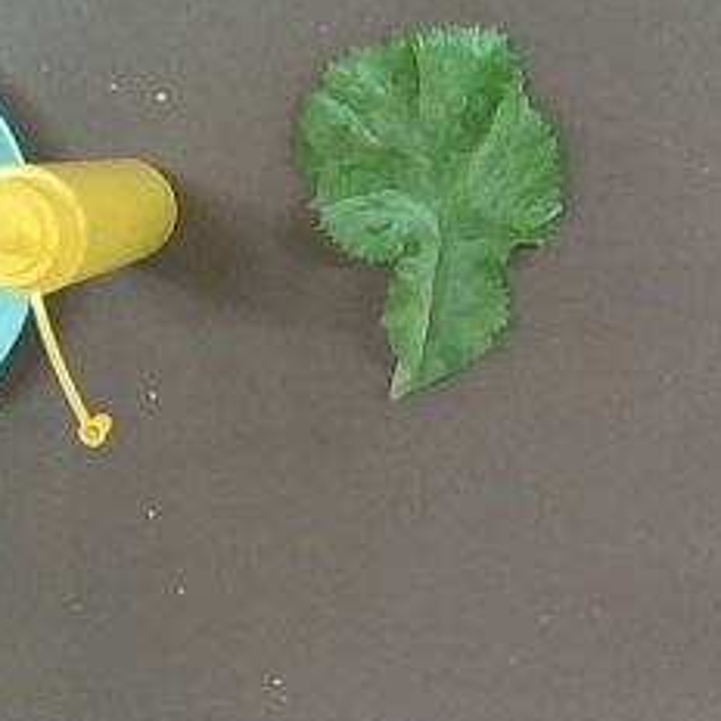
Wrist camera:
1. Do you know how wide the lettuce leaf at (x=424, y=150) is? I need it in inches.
4.3
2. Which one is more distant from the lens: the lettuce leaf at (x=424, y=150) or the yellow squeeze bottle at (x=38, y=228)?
lettuce leaf
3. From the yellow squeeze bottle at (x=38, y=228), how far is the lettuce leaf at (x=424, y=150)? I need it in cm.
19.2
